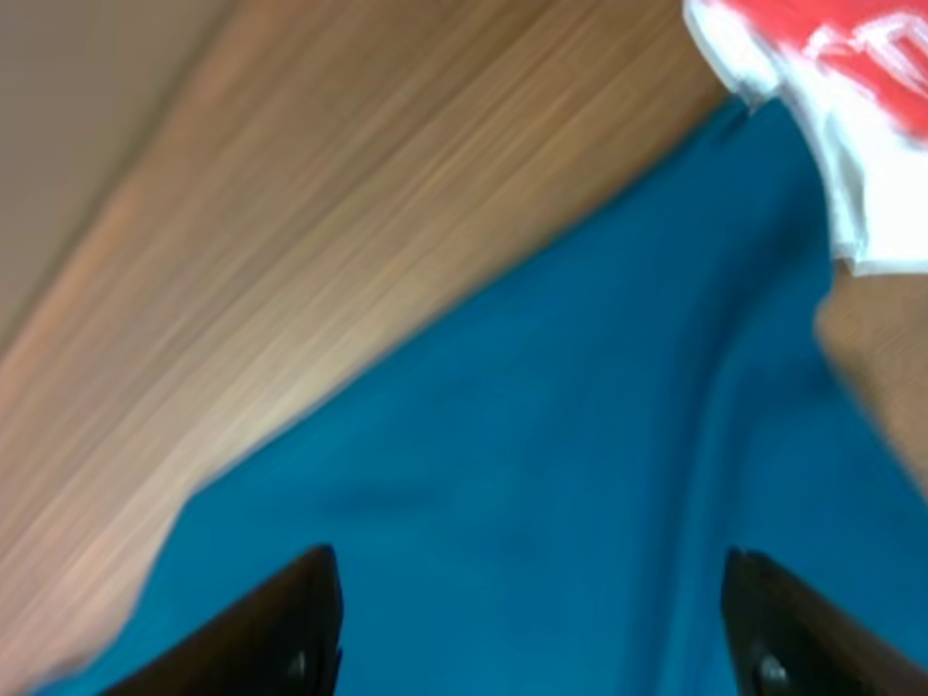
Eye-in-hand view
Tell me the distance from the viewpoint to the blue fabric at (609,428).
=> Roughly 29.9cm.
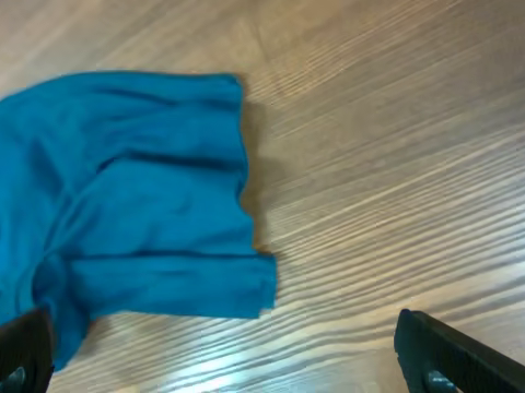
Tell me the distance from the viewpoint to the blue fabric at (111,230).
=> Roughly 41.3cm.
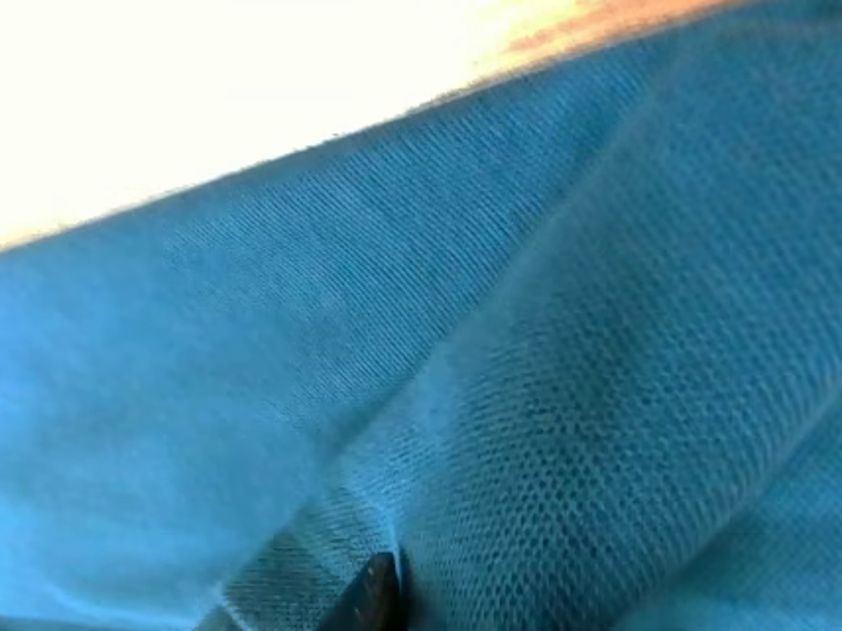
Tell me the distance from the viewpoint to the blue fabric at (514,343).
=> Roughly 9.0cm.
